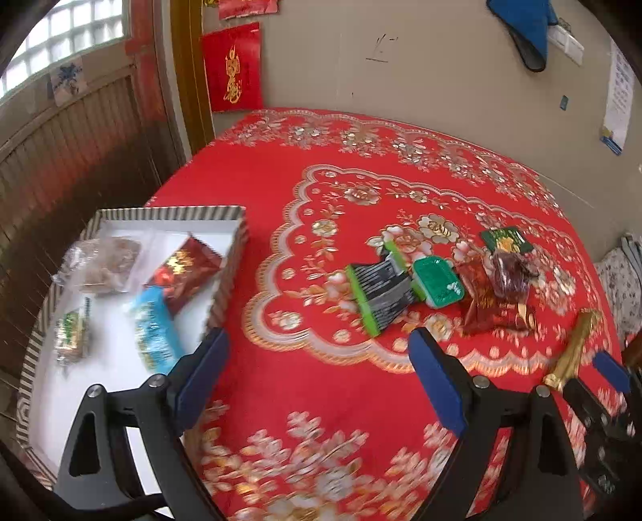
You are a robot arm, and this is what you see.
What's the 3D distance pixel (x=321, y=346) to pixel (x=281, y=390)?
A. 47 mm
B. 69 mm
A
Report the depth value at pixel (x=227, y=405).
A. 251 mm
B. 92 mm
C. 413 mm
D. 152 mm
D
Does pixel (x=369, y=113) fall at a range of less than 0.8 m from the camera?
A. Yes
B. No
A
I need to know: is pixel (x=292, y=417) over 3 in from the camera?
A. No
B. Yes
B
